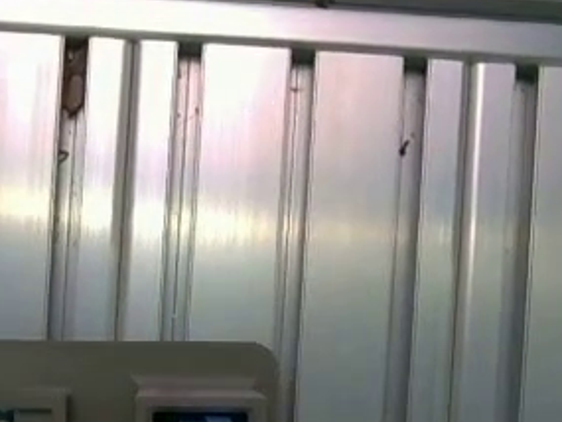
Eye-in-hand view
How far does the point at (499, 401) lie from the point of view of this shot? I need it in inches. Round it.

11 in

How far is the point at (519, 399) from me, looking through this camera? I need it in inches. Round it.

11 in

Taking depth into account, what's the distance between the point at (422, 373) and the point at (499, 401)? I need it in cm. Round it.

3 cm

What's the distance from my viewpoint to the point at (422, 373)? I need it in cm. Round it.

28 cm

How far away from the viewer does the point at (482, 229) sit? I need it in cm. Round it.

29 cm

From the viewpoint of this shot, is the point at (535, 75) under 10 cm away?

nope

